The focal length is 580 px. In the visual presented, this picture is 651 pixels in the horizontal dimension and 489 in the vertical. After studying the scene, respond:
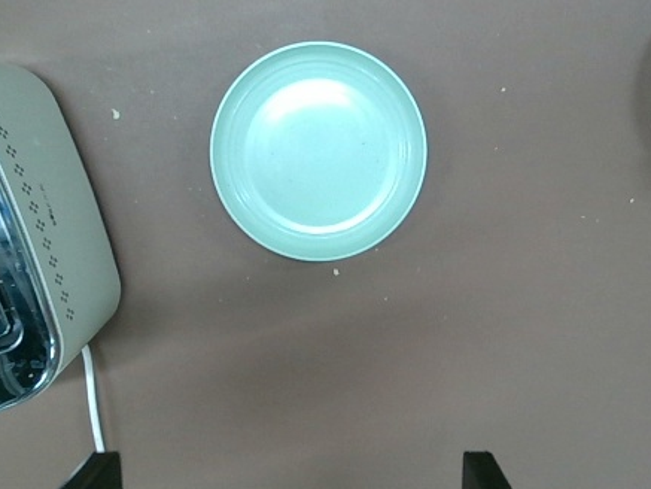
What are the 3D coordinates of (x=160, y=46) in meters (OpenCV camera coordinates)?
(-0.149, -0.178, 0.521)

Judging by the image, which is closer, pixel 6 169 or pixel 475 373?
pixel 6 169

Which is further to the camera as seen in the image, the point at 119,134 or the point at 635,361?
the point at 635,361

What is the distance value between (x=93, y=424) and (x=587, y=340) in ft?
1.700

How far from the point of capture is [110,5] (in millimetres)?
511

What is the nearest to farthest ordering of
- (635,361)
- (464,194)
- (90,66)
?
(90,66) < (464,194) < (635,361)

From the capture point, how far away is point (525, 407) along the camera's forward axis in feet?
2.028

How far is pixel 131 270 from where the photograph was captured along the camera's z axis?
55.5cm

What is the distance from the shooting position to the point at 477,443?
62.1cm

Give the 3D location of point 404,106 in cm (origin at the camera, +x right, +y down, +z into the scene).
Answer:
(7.2, -12.7, 52.9)

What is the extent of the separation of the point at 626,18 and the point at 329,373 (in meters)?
0.455

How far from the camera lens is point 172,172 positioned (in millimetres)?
542

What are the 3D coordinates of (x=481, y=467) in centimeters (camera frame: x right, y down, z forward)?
(3.7, 5.3, 13.6)

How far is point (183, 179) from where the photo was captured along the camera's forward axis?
544 mm

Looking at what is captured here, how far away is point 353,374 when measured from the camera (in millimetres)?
595

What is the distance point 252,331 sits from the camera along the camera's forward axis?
577 millimetres

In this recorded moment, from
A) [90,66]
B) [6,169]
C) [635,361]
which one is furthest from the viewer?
[635,361]

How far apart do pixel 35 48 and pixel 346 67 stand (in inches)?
10.93

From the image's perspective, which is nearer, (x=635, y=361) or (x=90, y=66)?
(x=90, y=66)

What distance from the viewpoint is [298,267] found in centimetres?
57.0

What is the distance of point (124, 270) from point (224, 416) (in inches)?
7.06

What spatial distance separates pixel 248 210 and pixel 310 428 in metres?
0.238

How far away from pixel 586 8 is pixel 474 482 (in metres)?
0.544
